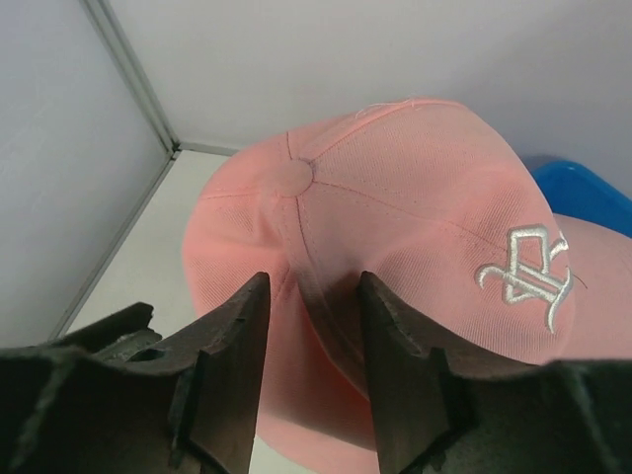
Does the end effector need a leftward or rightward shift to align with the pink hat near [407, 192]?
right
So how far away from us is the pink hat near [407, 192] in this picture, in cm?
15.9 centimeters
